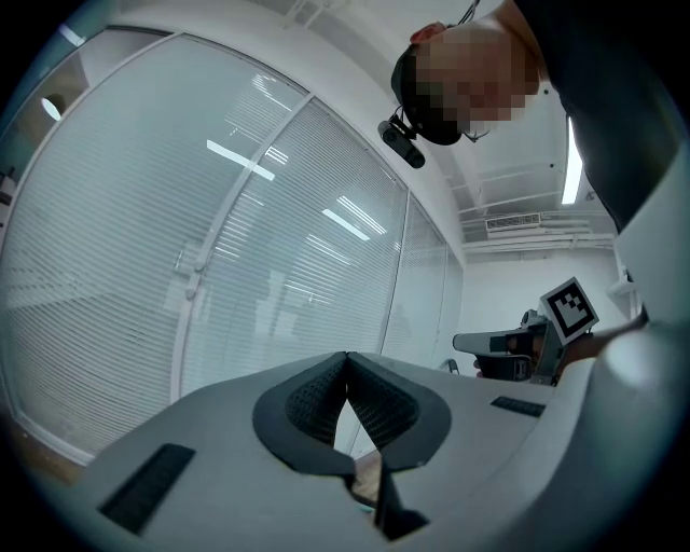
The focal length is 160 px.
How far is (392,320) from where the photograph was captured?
1093mm

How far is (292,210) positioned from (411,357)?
1.43m

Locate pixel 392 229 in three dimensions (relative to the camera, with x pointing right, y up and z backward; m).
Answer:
(0.346, 0.331, -1.116)

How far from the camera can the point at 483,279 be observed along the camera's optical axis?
231.0cm

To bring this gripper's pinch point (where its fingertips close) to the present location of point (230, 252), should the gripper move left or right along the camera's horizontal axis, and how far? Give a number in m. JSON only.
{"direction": "left", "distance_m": 0.421}

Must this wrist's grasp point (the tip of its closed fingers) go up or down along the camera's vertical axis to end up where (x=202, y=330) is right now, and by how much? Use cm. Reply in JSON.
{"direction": "down", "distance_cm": 14.0}

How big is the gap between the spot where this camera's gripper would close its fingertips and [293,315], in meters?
0.61

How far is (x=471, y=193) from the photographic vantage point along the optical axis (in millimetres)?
1991

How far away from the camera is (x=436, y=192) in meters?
1.75

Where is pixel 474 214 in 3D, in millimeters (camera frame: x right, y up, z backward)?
(2265, 1068, -2294)

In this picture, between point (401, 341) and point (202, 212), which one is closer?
point (202, 212)

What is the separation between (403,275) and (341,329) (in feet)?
2.15

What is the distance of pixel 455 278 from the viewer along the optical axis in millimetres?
2103

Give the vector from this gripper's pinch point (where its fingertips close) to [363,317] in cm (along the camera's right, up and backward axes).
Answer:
(10.3, -19.2, -81.3)

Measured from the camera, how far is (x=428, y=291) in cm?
146.9

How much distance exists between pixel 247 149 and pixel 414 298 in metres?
1.45

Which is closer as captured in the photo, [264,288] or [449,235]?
[264,288]

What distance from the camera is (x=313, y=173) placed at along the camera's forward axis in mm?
728

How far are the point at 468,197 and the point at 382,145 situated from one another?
6.798 ft

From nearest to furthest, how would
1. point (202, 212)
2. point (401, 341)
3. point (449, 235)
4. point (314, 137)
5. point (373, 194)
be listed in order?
point (202, 212), point (314, 137), point (373, 194), point (401, 341), point (449, 235)

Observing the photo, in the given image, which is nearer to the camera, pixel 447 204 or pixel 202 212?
pixel 202 212

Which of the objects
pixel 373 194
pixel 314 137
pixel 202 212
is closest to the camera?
pixel 202 212

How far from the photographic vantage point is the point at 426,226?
1.49m

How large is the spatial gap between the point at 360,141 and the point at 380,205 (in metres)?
0.48

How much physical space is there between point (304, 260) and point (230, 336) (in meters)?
0.43

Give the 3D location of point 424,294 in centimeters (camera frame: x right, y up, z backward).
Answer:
(73.4, -18.2, -141.0)

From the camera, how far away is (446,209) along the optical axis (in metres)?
1.98
